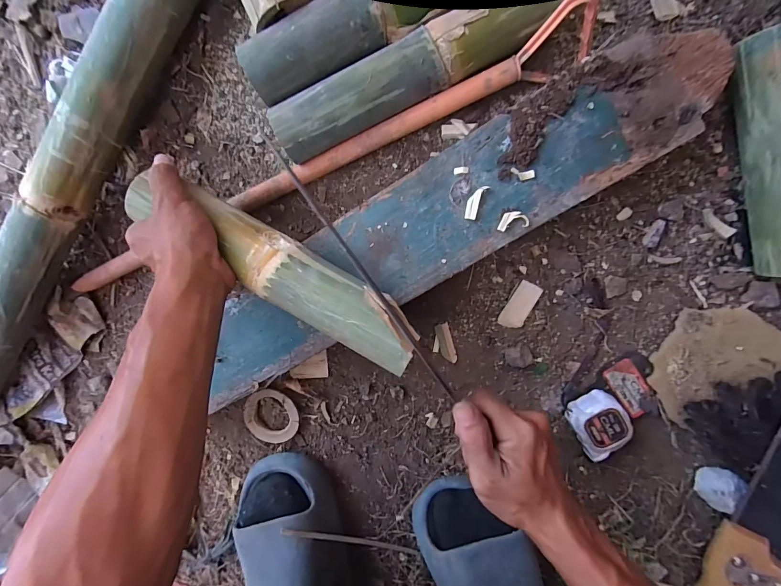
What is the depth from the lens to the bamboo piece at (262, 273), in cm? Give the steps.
Opposite edges: (128, 187), (410, 349)
Physical span parallel to the image plane ≈ 31.0 cm
Apparent span = √((410 - 128)² + (349 - 187)²) = 325 px
Focal length ≈ 360 px
Distance = focal length × physical span / apparent span = 360 × 31.0 / 325 = 34.3 cm
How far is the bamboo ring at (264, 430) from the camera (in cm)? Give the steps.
Opposite edges: (243, 416), (299, 416)
Physical span parallel to the image plane ≈ 6.9 cm
Apparent span = 299 - 243 = 56 px
Distance = focal length × physical span / apparent span = 360 × 6.9 / 56 = 44.4 cm
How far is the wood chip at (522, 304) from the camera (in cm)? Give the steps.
Opposite edges: (533, 283), (506, 327)
Physical span parallel to the image plane ≈ 6.0 cm
Apparent span = √((533 - 506)² + (327 - 283)²) = 52 px
Distance = focal length × physical span / apparent span = 360 × 6.0 / 52 = 41.5 cm
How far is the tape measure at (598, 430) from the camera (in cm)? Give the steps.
Opposite edges: (584, 394), (616, 451)
Physical span parallel to the image plane ≈ 7.4 cm
Apparent span = √((616 - 584)² + (451 - 394)²) = 65 px
Distance = focal length × physical span / apparent span = 360 × 7.4 / 65 = 41.0 cm
